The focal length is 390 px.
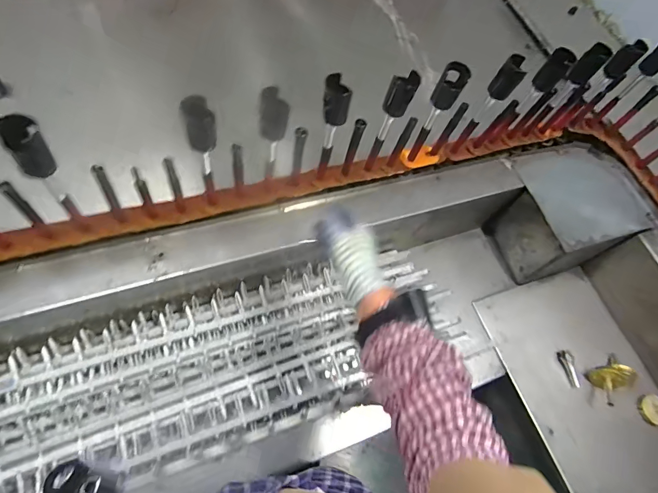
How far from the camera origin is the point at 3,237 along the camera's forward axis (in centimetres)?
57.9

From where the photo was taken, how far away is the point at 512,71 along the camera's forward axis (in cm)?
65.5

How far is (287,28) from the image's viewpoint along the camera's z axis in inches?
39.26

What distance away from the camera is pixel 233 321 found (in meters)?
0.740

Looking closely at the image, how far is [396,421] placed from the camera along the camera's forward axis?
1.369 feet

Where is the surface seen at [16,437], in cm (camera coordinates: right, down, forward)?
(-49.3, 30.2, 60.6)

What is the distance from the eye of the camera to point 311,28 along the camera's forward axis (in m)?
1.009

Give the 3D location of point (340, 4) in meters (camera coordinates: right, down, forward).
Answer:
(0.029, -0.630, 1.027)

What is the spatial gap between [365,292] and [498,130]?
568 mm

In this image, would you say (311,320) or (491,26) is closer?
(311,320)

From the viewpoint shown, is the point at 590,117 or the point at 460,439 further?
the point at 590,117

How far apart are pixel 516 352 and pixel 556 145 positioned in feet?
1.674

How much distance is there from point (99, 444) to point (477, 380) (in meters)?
0.723

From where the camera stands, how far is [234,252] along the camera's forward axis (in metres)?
0.768

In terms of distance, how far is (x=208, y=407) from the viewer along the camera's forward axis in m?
0.668

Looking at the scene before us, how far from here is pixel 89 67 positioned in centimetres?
81.6

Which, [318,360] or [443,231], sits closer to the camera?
[318,360]

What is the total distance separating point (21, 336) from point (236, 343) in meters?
0.342

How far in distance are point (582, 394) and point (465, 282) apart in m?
0.353

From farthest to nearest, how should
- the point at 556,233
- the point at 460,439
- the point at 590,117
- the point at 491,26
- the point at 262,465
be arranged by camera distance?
the point at 491,26 > the point at 590,117 > the point at 556,233 > the point at 262,465 > the point at 460,439

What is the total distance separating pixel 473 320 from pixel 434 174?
0.344 metres

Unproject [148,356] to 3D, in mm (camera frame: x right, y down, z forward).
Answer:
(-324, 197, 692)

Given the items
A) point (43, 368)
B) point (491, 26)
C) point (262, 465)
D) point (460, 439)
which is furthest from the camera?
point (491, 26)
